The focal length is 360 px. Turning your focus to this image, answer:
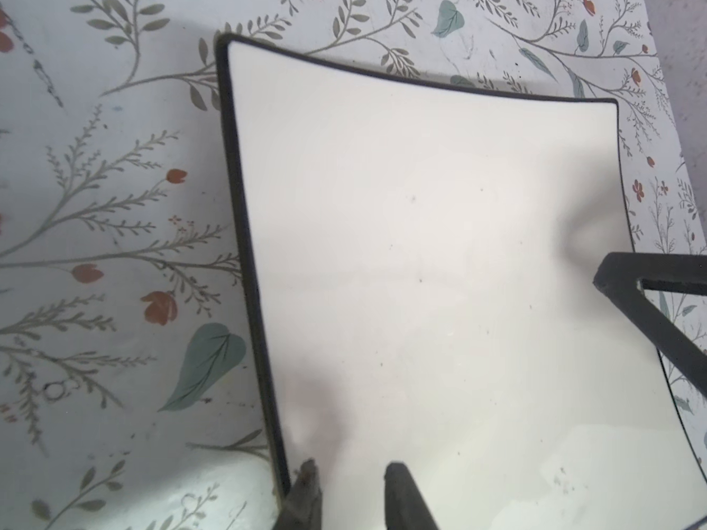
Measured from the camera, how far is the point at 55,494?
10.7 centimetres

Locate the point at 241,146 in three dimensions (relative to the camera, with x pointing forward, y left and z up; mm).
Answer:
(104, 32, 32)

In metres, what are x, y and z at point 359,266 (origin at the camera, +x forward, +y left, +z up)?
(0.120, -0.002, -0.001)

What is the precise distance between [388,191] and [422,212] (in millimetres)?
16

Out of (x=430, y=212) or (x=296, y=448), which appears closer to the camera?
(x=296, y=448)

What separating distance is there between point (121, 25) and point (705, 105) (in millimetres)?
513

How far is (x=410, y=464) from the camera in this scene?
117 millimetres

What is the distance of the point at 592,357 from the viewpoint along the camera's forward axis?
0.539 ft

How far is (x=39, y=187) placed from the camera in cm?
12.0

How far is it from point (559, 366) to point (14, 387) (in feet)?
0.66

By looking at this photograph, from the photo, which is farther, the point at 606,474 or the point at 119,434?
the point at 606,474

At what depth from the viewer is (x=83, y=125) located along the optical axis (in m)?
0.13

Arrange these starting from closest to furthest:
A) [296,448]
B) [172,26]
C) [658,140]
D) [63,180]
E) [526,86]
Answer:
[296,448], [63,180], [172,26], [526,86], [658,140]

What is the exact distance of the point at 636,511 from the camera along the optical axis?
0.510 ft

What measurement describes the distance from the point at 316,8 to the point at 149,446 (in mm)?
194

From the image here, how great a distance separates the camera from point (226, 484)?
0.13m

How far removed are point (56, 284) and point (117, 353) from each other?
2.8 cm

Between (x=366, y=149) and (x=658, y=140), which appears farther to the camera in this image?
(x=658, y=140)

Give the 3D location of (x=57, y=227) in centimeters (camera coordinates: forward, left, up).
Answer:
(12.0, 9.8, 1.1)

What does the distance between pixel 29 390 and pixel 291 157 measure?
105 millimetres

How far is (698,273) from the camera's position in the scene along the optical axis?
0.434 ft

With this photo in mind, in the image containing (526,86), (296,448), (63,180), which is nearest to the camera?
(296,448)

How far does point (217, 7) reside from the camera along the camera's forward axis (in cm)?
15.8
